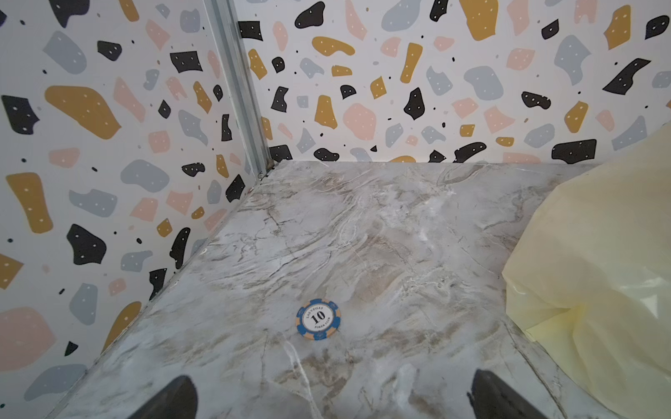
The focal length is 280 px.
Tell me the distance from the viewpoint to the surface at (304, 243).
0.332 m, roughly.
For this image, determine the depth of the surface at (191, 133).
0.415 m.
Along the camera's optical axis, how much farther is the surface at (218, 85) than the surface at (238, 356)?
Something like 0.243 m.
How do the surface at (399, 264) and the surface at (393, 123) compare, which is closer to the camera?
The surface at (399, 264).
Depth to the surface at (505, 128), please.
Around 0.450 m.
